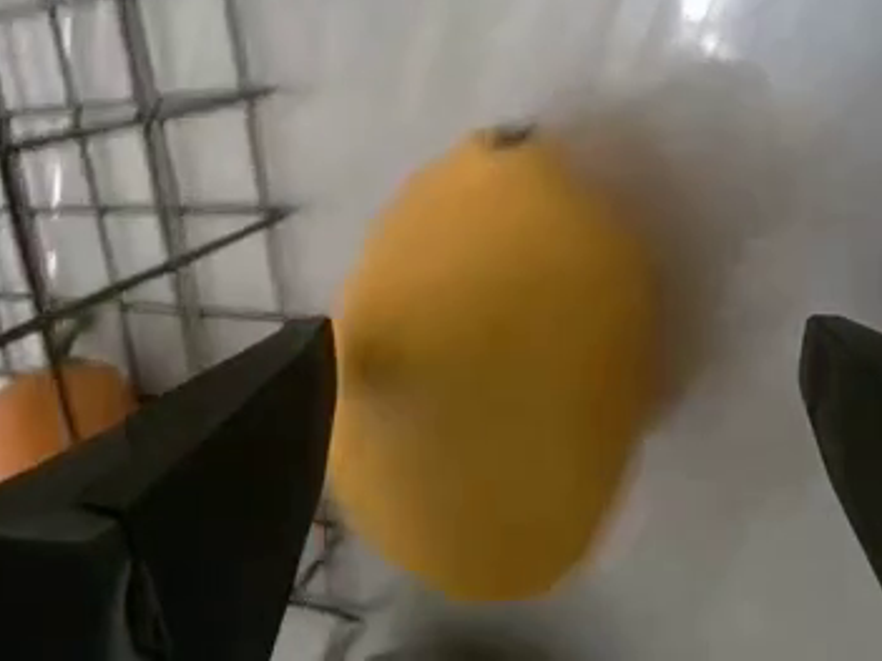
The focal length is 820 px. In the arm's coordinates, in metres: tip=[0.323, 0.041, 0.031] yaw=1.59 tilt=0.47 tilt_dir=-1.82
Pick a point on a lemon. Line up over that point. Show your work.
Lemon: at (498, 360)
Spot straight below the gripper: (593, 334)
Offset right in the image ≈ -0.012 m
Offset up in the image ≈ -0.004 m
Image right, in the arm's axes = (cos(yaw), sin(yaw)) = (cos(1.59), sin(1.59)) = (-0.019, 1.000)
Image up, in the arm's axes = (-sin(yaw), cos(yaw)) = (-1.000, -0.019)
Move = offset right * image right + offset up * image up = -0.012 * (-0.019, 1.000) + (-0.004) * (-1.000, -0.019) = (0.004, -0.012) m
Goal = tip + move = (0.323, 0.041) + (0.004, -0.012) = (0.327, 0.029) m
Distance to move = sqrt(0.004^2 + (-0.012)^2) = 0.013 m
Lined up to begin with (within 0.02 m)? 0.013 < 0.02, so yes
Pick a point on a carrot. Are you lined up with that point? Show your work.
Carrot: at (46, 423)
Spot straight below the gripper: (593, 334)
Offset right in the image ≈ -0.123 m
Offset up in the image ≈ -0.041 m
Image right, in the arm's axes = (cos(yaw), sin(yaw)) = (cos(1.59), sin(1.59)) = (-0.019, 1.000)
Image up, in the arm's axes = (-sin(yaw), cos(yaw)) = (-1.000, -0.019)
Move = offset right * image right + offset up * image up = -0.123 * (-0.019, 1.000) + (-0.041) * (-1.000, -0.019) = (0.043, -0.122) m
Goal = tip + move = (0.323, 0.041) + (0.043, -0.122) = (0.366, -0.081) m
Distance to move = sqrt(0.043^2 + (-0.122)^2) = 0.129 m
Lined up (within 0.02 m)? 0.129 >= 0.02, so no
